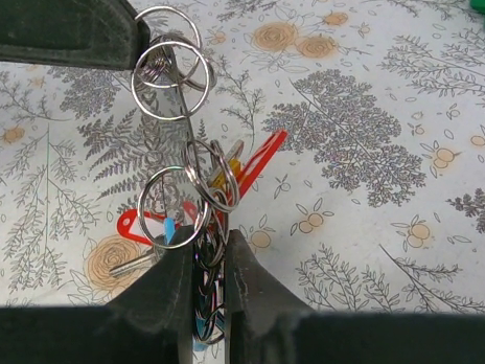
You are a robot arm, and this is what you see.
<question>Pushing it away from the image centre, which direction does the silver key at (x=115, y=272) go: right or left?</question>
<answer>Left</answer>
<question>If the silver key at (x=115, y=272) were moved to the opposite side of the gripper, would it then be to the left of the gripper from the camera's view?</question>
<answer>No</answer>
